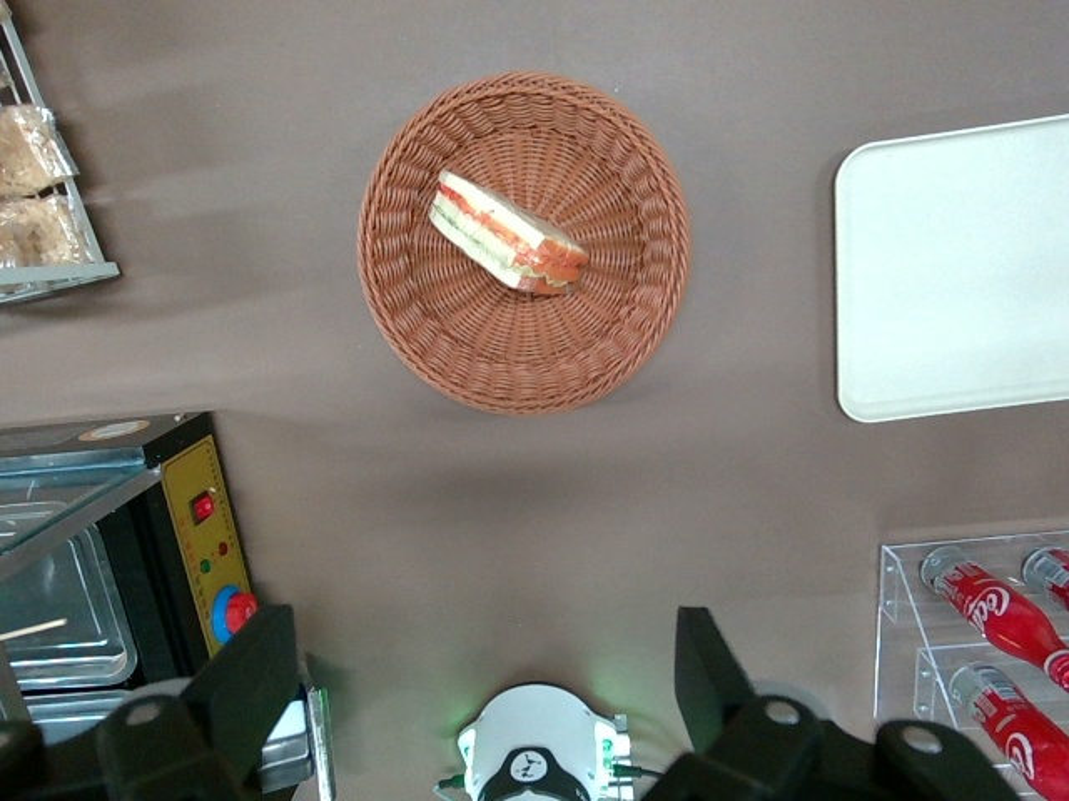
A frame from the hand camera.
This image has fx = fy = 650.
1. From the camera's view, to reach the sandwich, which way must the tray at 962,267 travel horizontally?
left
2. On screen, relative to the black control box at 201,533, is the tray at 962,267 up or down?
up
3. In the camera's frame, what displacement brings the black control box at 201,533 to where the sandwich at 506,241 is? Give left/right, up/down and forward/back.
30.7 centimetres to the right, 25.4 centimetres up, 12.6 centimetres back
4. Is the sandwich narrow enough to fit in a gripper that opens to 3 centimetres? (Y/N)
N
